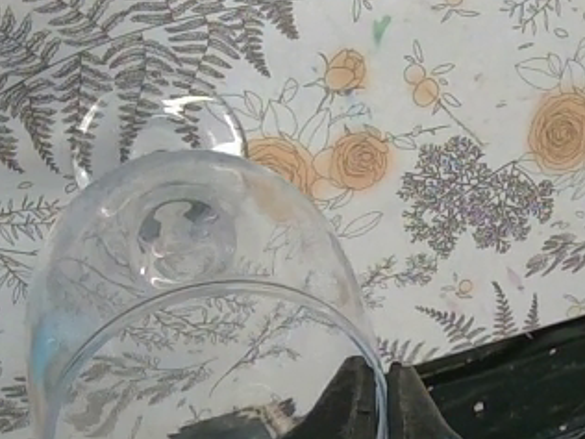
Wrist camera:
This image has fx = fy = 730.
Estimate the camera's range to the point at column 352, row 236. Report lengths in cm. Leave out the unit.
34.1
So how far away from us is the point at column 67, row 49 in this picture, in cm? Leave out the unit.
29.0
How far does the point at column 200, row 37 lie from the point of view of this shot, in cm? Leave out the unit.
29.9
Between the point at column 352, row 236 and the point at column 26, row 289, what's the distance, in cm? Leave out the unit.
14.2
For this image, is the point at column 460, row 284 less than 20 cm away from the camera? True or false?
false
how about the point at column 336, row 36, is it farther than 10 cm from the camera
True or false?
true
